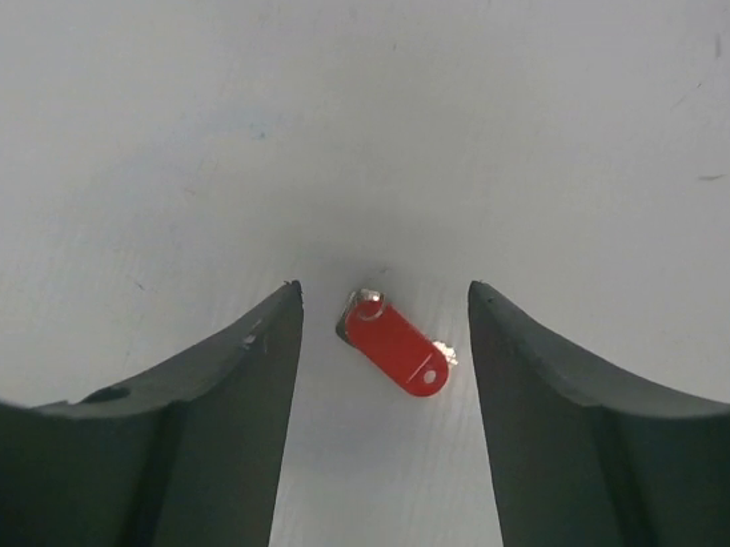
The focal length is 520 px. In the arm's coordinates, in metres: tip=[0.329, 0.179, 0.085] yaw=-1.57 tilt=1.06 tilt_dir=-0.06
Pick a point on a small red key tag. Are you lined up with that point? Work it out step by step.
Small red key tag: pixel (370, 326)
Spot straight below the gripper: (370, 304)
Gap right in the image: about 0.000 m
Gap up in the image: about -0.009 m
Image right, in the arm's axes = (cos(yaw), sin(yaw)) = (cos(-1.57), sin(-1.57)) = (0.001, -1.000)
Image up, in the arm's axes = (-sin(yaw), cos(yaw)) = (1.000, 0.001)
Move = gap right * image right + gap up * image up = 0.000 * (0.001, -1.000) + (-0.009) * (1.000, 0.001) = (-0.009, 0.000) m
Goal = tip + move = (0.329, 0.179) + (-0.009, 0.000) = (0.320, 0.179) m
Distance to move = sqrt((-0.009)^2 + 0.000^2) = 0.009 m
Lined up (within 0.02 m)? 0.009 < 0.02, so yes
